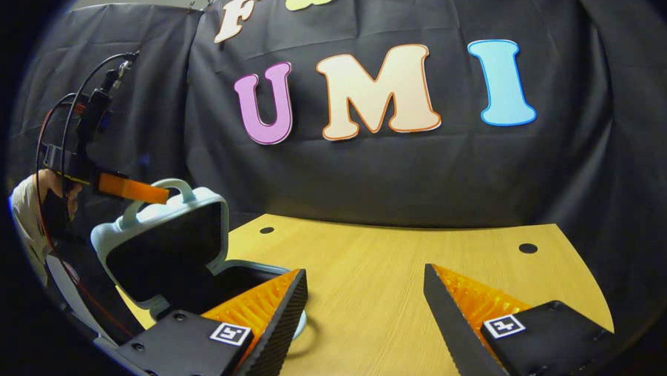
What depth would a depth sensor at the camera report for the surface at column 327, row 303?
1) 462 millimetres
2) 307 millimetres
1

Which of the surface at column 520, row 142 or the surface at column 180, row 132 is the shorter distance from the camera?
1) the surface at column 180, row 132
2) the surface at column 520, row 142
2

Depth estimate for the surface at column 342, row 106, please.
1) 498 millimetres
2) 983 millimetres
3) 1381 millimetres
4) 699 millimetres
4

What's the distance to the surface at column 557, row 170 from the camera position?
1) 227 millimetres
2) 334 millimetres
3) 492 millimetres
3

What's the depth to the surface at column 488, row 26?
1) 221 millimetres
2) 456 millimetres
2

